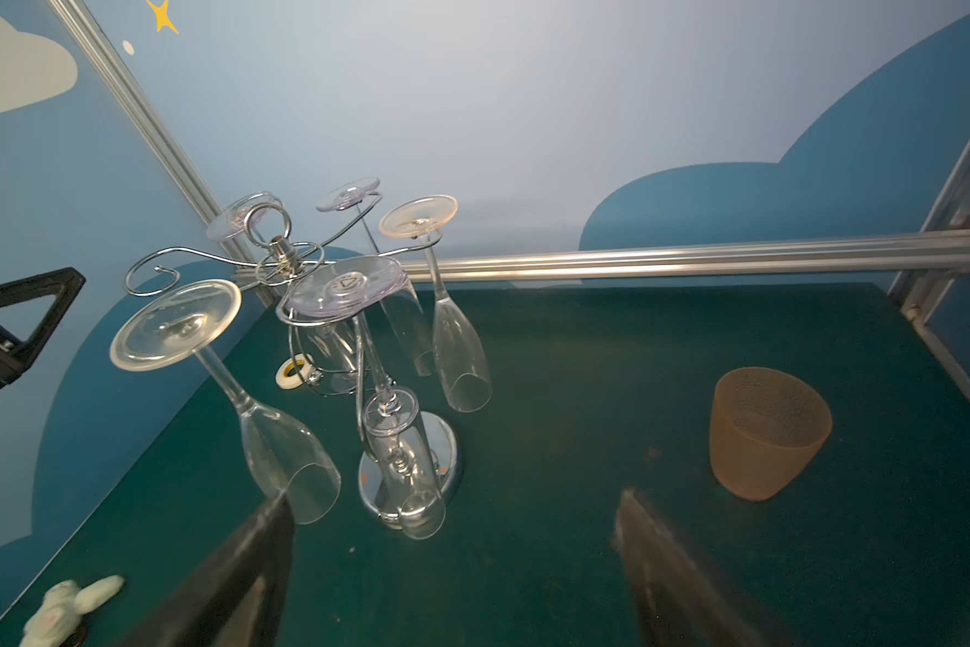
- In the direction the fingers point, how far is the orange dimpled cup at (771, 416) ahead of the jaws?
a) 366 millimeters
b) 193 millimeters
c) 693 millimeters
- b
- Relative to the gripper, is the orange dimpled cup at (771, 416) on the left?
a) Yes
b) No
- b
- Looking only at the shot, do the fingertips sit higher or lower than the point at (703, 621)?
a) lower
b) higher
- b
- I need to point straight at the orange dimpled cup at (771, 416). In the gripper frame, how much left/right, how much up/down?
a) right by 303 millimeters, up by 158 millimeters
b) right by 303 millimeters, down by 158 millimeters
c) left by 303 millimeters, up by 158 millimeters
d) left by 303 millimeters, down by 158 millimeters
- b
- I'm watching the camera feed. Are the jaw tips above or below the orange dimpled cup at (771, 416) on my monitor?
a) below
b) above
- a
